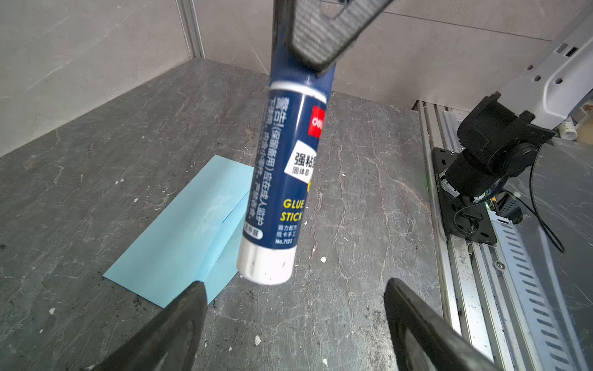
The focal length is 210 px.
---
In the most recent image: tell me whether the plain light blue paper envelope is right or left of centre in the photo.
Left.
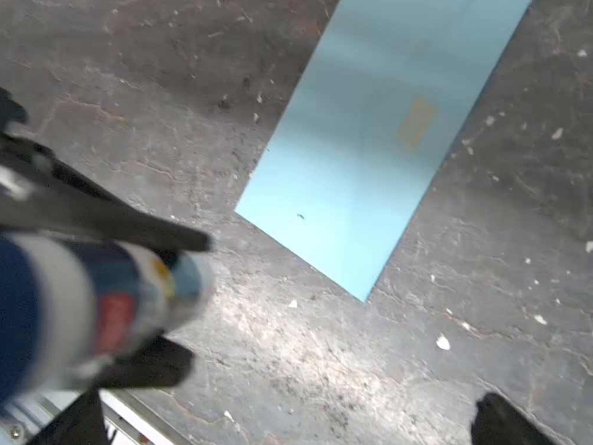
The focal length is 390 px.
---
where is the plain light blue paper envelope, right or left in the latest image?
Right.
